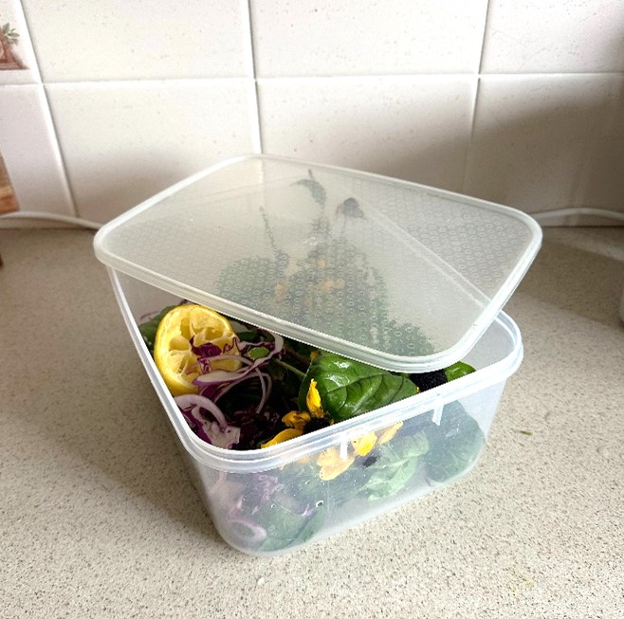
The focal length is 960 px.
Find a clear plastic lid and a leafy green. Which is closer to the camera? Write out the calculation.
Clear plastic lid: pixel (330, 258), depth: about 47.5 cm
Leafy green: pixel (352, 386), depth: about 42.4 cm
Depths: 42.4 < 47.5
Closer: leafy green
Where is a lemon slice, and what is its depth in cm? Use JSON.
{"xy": [181, 348], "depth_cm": 47.7}
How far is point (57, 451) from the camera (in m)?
0.499
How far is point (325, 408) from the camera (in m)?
0.422
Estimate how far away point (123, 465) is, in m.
0.490
